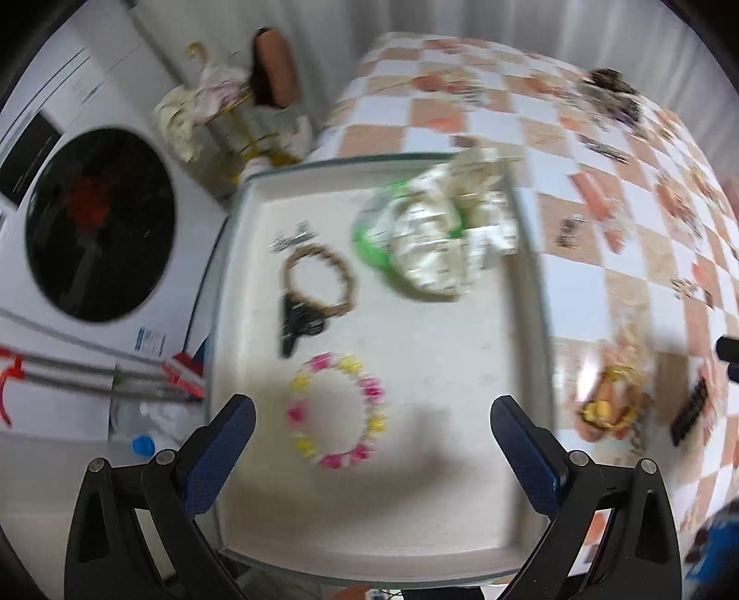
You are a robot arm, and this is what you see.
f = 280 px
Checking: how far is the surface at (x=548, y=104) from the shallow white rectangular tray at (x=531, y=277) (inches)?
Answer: That's roughly 12 inches.
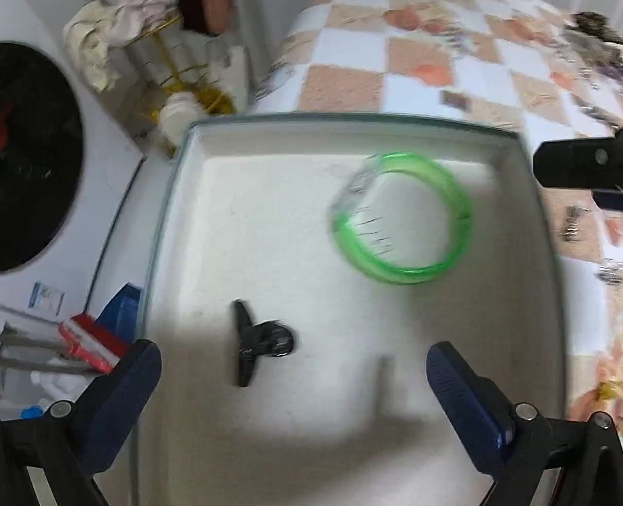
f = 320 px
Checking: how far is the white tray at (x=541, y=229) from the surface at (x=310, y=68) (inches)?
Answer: That's roughly 8 inches.
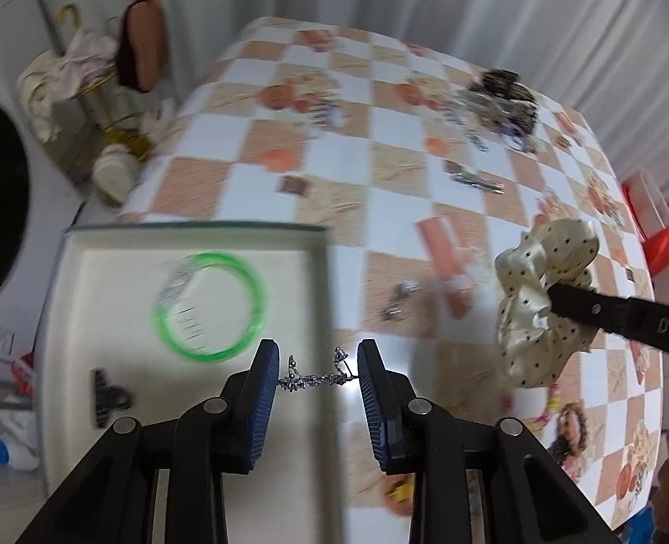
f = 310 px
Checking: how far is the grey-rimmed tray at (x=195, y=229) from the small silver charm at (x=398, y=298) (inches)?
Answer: That's roughly 6 inches.
